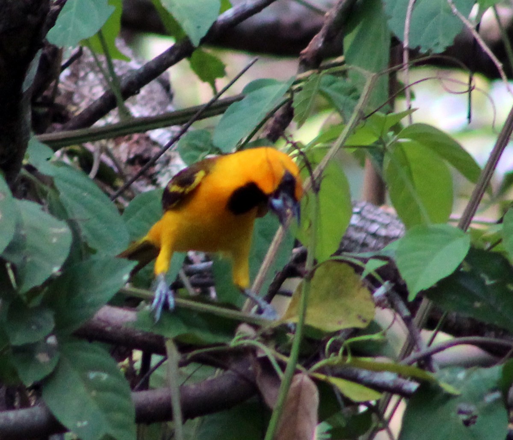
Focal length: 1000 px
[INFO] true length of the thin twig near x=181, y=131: 6 in.
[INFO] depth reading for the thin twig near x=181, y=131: 30 in.
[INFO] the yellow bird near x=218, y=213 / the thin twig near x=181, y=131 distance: 3 in.
